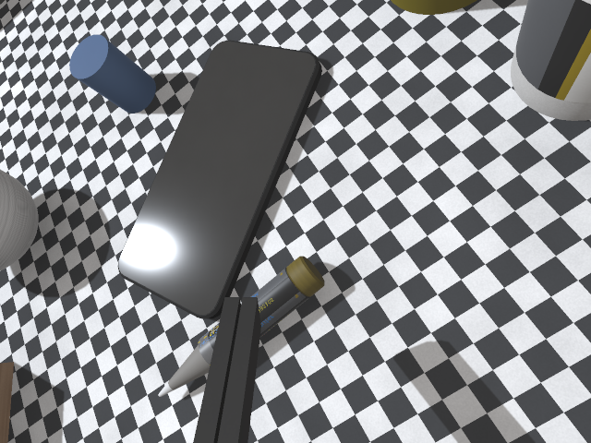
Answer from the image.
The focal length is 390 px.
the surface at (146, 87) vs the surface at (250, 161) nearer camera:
the surface at (250, 161)
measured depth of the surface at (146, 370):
20.9 centimeters
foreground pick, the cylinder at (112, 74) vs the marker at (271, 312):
the marker
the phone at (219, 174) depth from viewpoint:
21.2 centimeters
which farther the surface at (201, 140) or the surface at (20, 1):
the surface at (20, 1)
